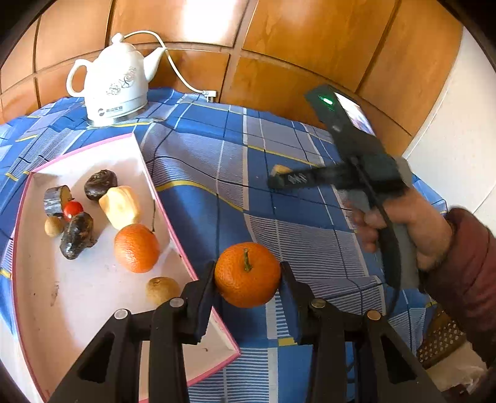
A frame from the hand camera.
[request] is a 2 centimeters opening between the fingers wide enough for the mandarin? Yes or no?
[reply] no
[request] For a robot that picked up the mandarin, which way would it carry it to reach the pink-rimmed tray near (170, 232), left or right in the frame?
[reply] left
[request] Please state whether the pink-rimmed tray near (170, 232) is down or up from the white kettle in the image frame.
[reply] down
